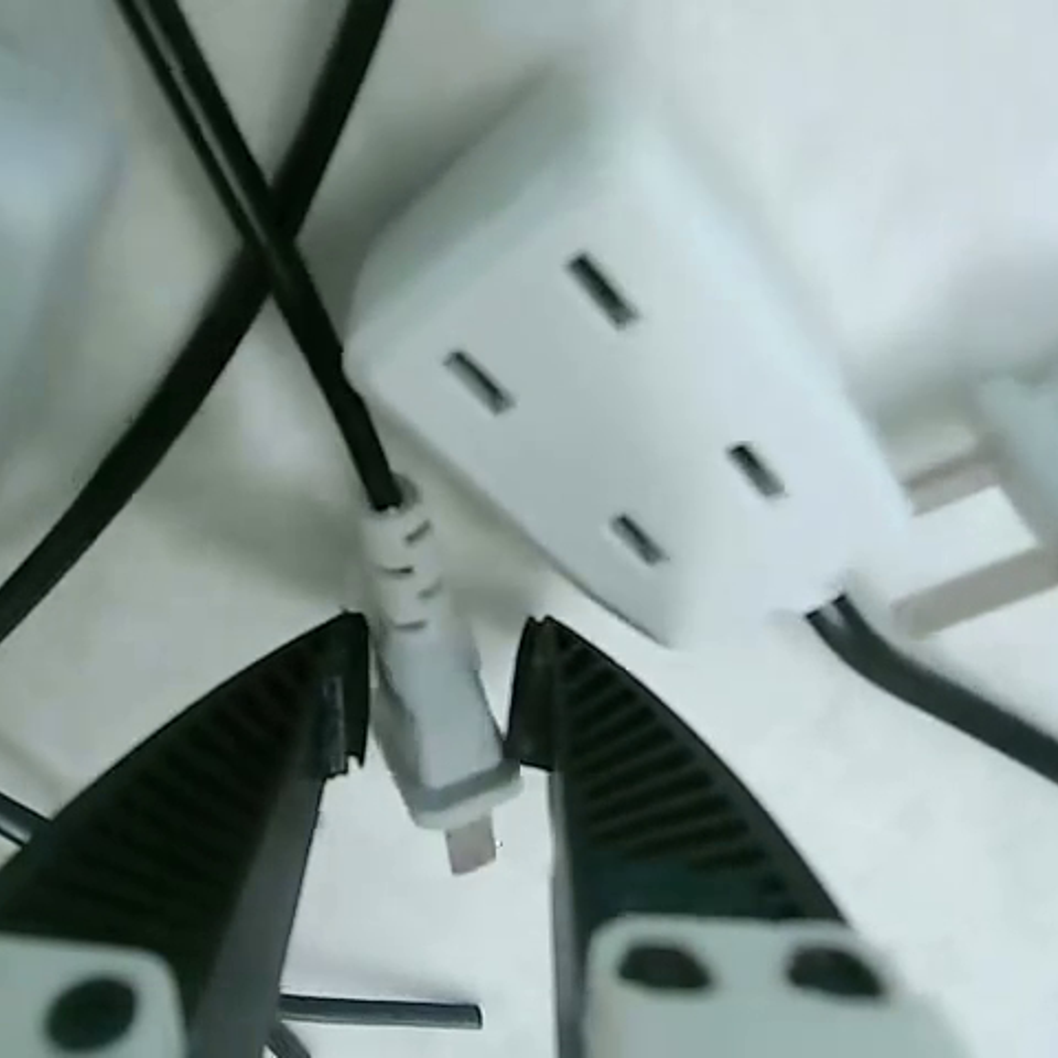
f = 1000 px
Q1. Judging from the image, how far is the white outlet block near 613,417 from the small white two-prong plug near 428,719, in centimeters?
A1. 5cm or so.

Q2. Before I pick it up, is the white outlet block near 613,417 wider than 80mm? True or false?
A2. False

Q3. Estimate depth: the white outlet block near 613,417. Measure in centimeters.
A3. Looks like 9cm.

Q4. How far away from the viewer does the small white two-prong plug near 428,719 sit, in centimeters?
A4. 12cm from the camera.

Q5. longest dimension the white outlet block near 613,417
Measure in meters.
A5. I'd say 0.05m.

